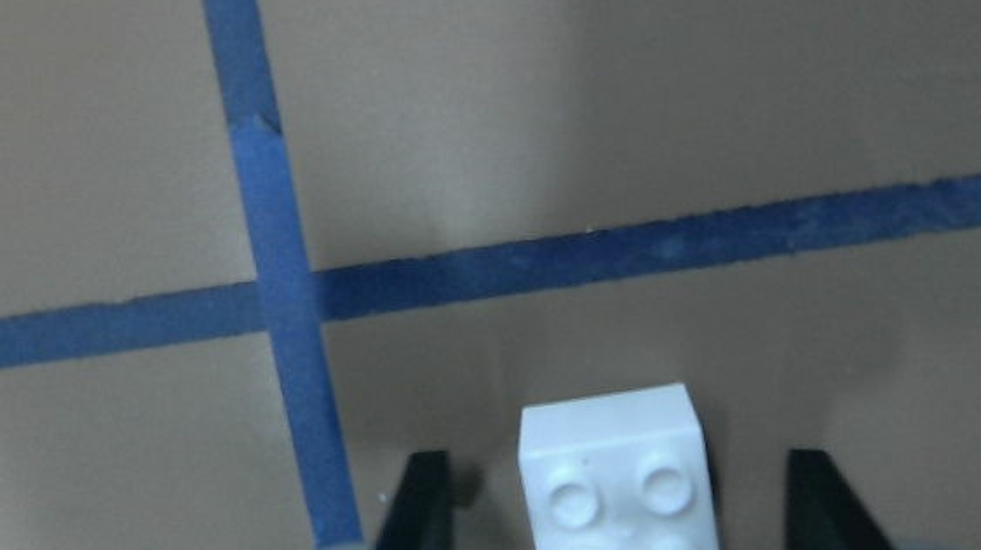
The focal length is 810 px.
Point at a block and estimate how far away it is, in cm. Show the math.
Pixel: (614, 467)
Endpoints: (530, 514), (709, 486)
Size in pixels = sqrt((709 - 530)**2 + (514 - 486)**2) = 181 px
Physical size ~ 3.3 cm
Distance = focal length * physical size / size in pixels = 810 * 3.3 / 181 = 14.8 cm
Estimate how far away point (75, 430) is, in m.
0.165
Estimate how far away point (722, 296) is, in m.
0.160
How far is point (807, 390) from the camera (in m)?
0.163
